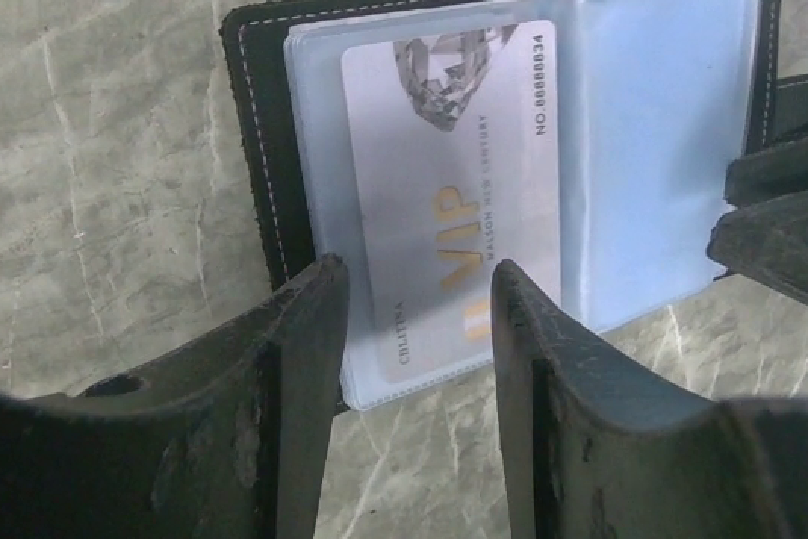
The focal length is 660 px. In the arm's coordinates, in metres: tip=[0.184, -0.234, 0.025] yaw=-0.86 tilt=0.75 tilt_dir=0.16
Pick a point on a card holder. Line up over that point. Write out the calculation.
Card holder: pixel (657, 28)
Going straight down, the gripper lands at: (401, 254)
Gap right in the picture ≈ 0.070 m
Gap up in the picture ≈ 0.053 m
Picture right, in the arm's axes = (cos(yaw), sin(yaw)) = (cos(-0.86), sin(-0.86)) = (0.652, -0.758)
Picture up, in the arm's axes = (-sin(yaw), cos(yaw)) = (0.758, 0.652)
Move = gap right × picture right + gap up × picture up = 0.070 × (0.652, -0.758) + 0.053 × (0.758, 0.652) = (0.086, -0.019) m
Target = tip + move = (0.184, -0.234) + (0.086, -0.019) = (0.270, -0.253) m
Distance to move = √(0.086² + (-0.019)²) = 0.088 m
Lined up to begin with (within 0.02 m)? 0.088 ≥ 0.02, so no
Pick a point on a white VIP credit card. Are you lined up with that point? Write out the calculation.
White VIP credit card: pixel (448, 93)
Going straight down, the gripper lands at: (401, 254)
Gap right in the picture ≈ 0.011 m
Gap up in the picture ≈ 0.039 m
Picture right, in the arm's axes = (cos(yaw), sin(yaw)) = (cos(-0.86), sin(-0.86)) = (0.652, -0.758)
Picture up, in the arm's axes = (-sin(yaw), cos(yaw)) = (0.758, 0.652)
Move = gap right × picture right + gap up × picture up = 0.011 × (0.652, -0.758) + 0.039 × (0.758, 0.652) = (0.037, 0.017) m
Target = tip + move = (0.184, -0.234) + (0.037, 0.017) = (0.221, -0.217) m
Distance to move = √(0.037² + 0.017²) = 0.041 m
Lined up (within 0.02 m)? 0.041 ≥ 0.02, so no
